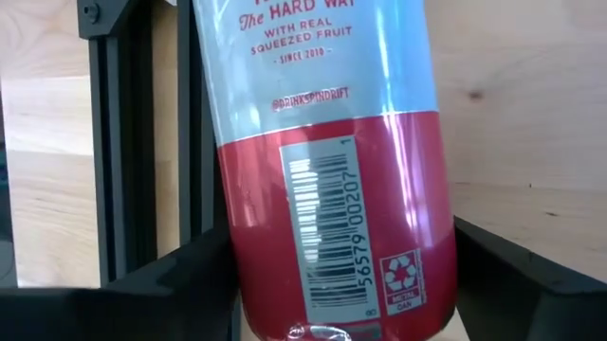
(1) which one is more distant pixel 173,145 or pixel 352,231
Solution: pixel 173,145
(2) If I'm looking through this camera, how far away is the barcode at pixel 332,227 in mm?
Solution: 68 mm
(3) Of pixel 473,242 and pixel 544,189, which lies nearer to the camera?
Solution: pixel 473,242
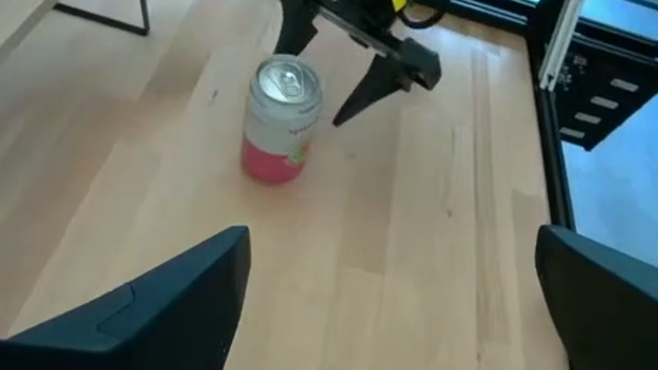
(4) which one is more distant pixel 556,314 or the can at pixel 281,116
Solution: the can at pixel 281,116
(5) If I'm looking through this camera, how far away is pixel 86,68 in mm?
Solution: 495 mm
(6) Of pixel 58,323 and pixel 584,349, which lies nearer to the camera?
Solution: pixel 58,323
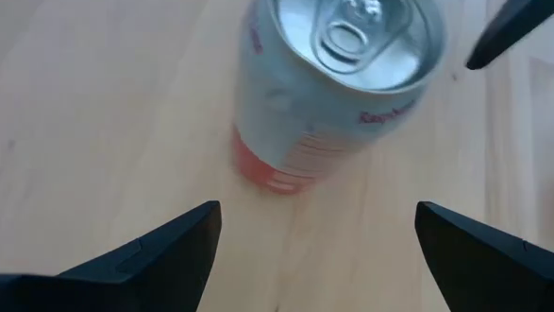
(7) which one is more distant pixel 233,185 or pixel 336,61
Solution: pixel 233,185
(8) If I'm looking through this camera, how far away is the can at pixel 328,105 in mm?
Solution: 93 mm
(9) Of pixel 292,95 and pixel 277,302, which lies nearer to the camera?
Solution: pixel 292,95
